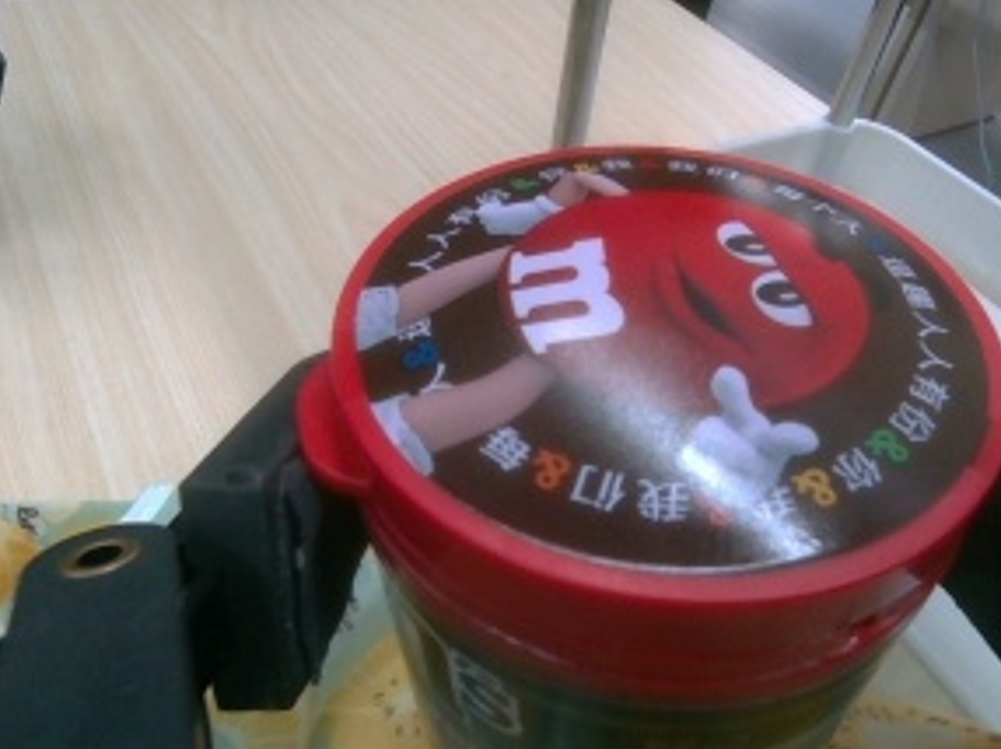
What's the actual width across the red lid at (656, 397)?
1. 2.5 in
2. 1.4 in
1
